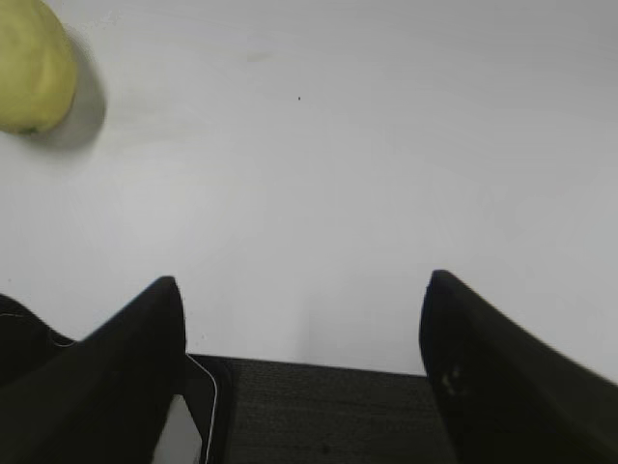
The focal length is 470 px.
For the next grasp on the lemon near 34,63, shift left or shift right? I'd say left.
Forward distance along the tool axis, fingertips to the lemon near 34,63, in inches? 6.6 in in the pointing direction.
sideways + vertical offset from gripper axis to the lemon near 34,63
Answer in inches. The gripper should go 5.5 in left and 1.6 in up.
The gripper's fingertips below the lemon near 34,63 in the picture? Yes.
